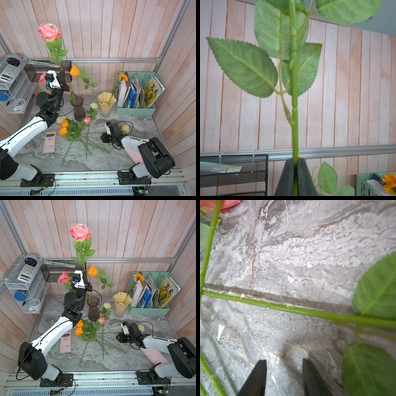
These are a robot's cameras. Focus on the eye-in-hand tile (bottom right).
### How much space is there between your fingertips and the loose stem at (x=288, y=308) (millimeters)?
Roughly 42 millimeters

